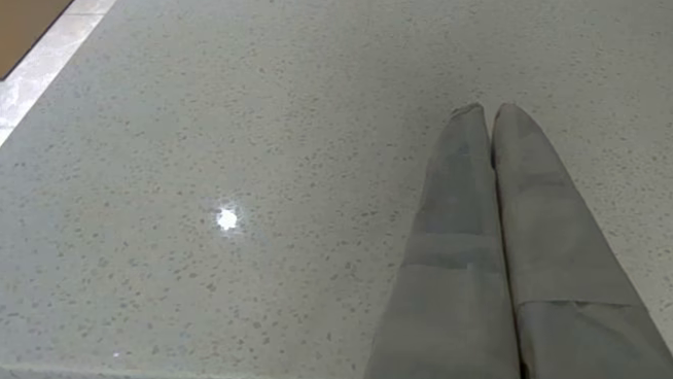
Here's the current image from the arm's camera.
The camera sees pixel (225, 159) at a depth of 46.7 centimeters.
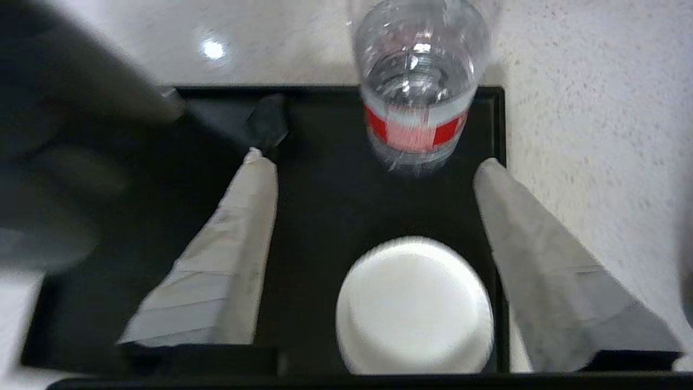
The camera sees pixel (11, 333) at a depth of 26.7 centimeters.
